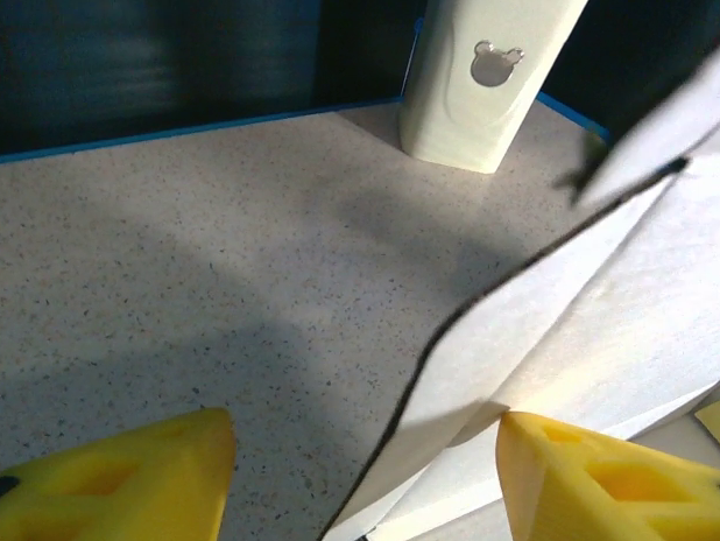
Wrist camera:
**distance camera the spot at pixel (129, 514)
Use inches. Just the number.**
2.2

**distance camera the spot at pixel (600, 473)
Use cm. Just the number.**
6.8

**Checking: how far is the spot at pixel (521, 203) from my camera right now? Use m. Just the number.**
0.494

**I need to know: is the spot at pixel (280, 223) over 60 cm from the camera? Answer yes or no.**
no

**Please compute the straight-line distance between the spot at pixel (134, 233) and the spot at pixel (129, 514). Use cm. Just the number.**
32.4

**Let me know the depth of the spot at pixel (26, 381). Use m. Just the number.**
0.246

